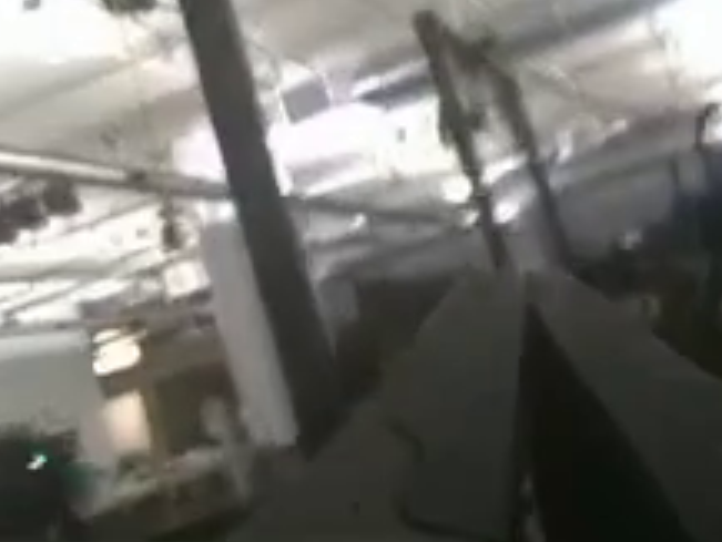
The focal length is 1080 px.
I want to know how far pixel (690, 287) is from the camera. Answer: 0.62 m.
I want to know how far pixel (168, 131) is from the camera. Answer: 4.72 m.
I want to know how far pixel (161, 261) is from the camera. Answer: 5.01 m.
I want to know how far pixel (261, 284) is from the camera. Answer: 0.87 m.
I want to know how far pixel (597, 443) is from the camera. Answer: 0.08 m.
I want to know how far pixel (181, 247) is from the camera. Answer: 5.02 m.
